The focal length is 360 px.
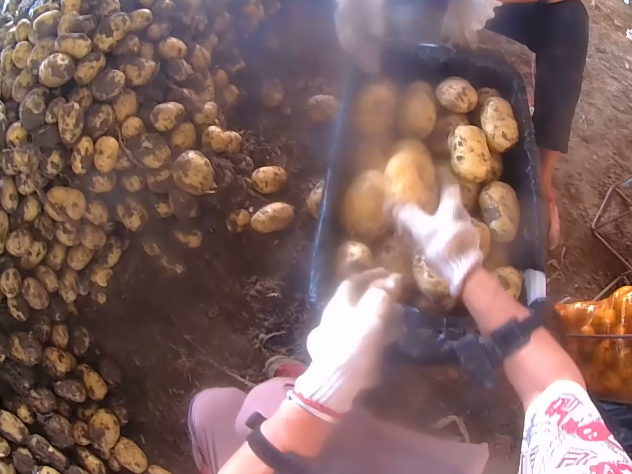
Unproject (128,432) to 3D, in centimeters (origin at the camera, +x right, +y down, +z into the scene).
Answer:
(-47.0, 48.0, 69.6)

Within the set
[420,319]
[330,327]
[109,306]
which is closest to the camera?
[330,327]

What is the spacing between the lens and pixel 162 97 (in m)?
0.77

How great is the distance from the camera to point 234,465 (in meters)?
0.29

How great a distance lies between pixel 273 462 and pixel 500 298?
296 millimetres

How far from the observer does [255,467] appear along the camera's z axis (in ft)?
0.93

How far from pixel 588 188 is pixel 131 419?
49.89 inches

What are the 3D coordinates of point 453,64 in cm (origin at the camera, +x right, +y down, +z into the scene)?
(26.3, -33.5, 60.6)

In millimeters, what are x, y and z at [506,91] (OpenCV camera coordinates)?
(394, -303, 632)

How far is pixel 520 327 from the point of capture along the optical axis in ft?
1.12

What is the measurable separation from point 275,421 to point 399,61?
0.63 m

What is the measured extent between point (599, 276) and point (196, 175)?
103.9 centimetres

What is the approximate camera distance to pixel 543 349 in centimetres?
32.3

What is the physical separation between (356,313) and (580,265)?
0.75 m

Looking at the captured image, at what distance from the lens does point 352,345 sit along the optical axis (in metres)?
0.32

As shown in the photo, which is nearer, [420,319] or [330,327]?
[330,327]

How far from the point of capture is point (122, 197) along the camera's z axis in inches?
30.30

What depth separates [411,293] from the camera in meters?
0.52

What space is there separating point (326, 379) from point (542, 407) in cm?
21.6

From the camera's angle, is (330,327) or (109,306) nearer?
(330,327)

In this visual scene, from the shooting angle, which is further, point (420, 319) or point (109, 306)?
point (109, 306)

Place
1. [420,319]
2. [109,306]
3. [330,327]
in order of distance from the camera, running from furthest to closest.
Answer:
1. [109,306]
2. [420,319]
3. [330,327]

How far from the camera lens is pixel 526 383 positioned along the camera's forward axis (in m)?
0.32
